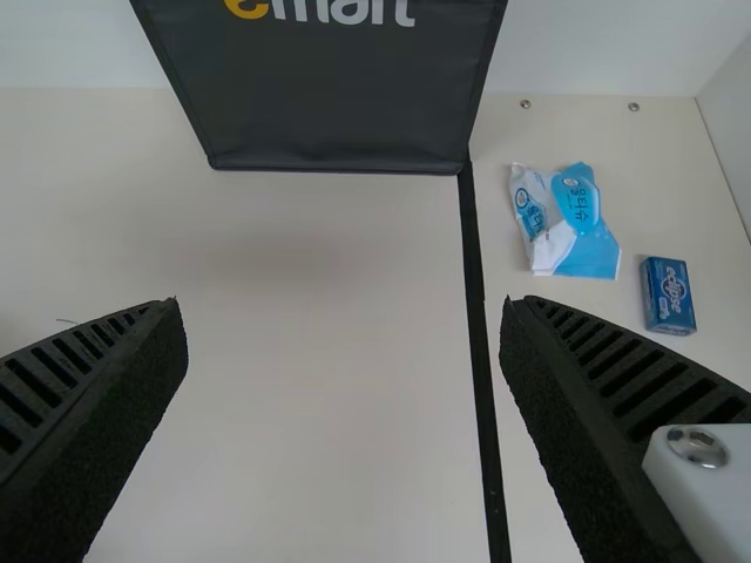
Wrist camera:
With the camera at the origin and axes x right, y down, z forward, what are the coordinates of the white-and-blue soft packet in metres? [0.187, -0.039, 0.445]
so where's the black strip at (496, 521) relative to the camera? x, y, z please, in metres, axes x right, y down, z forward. [0.101, 0.202, 0.384]
